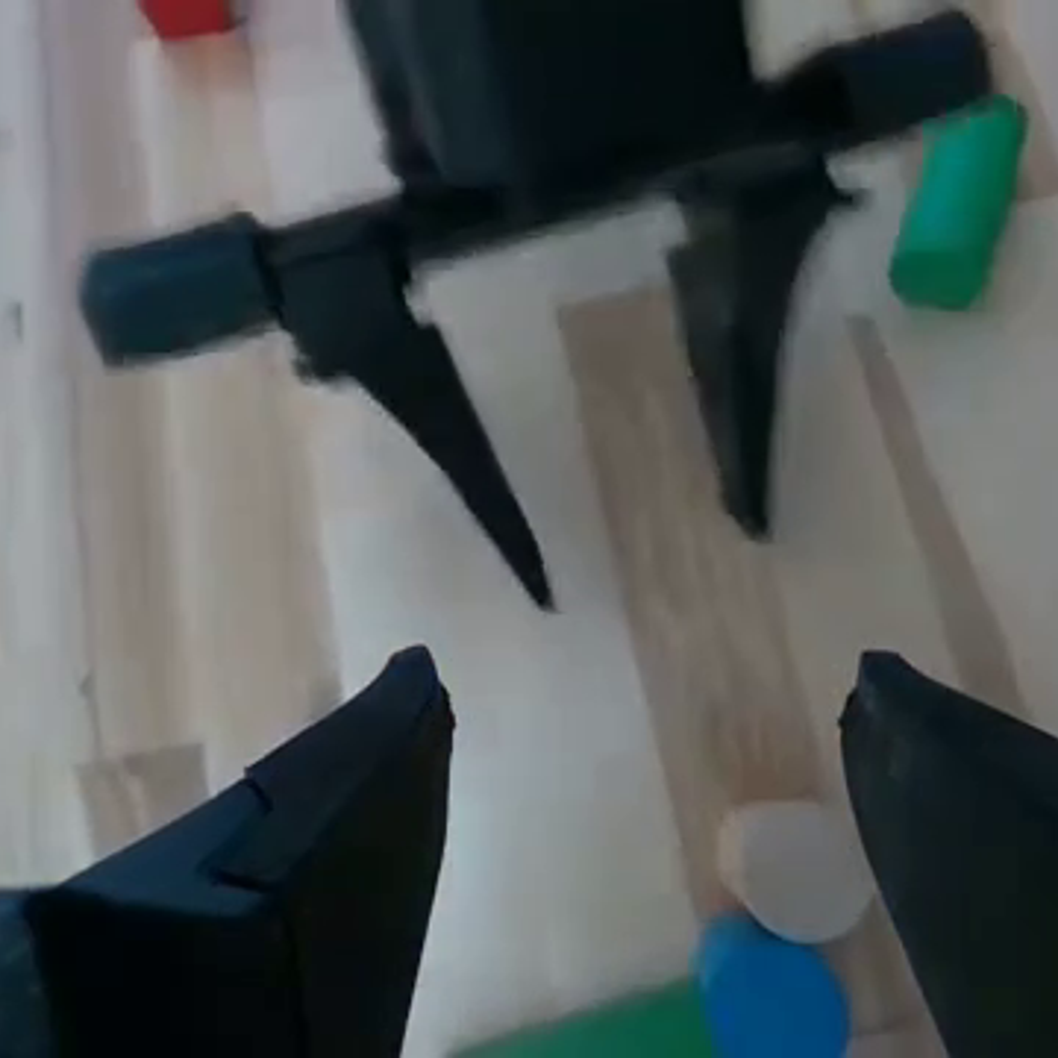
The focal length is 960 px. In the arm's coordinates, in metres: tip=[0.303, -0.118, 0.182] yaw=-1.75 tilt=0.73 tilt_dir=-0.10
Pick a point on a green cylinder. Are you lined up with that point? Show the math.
Green cylinder: at (947, 230)
Spot straight below the gripper: (639, 830)
Error right in the picture ≈ 0.097 m
Error up in the picture ≈ 0.166 m
Picture right, in the arm's axes = (cos(yaw), sin(yaw)) = (cos(-1.75), sin(-1.75)) = (-0.178, -0.984)
Picture up, in the arm's axes = (-sin(yaw), cos(yaw)) = (0.984, -0.178)
Move = error right · picture right + error up · picture up = 0.097 · (-0.178, -0.984) + 0.166 · (0.984, -0.178) = (0.146, -0.125) m
Target = tip + move = (0.303, -0.118) + (0.146, -0.125) = (0.449, -0.243) m
Distance to move = √(0.146² + (-0.125)²) = 0.192 m
Lined up (within 0.02 m)? 0.192 ≥ 0.02, so no
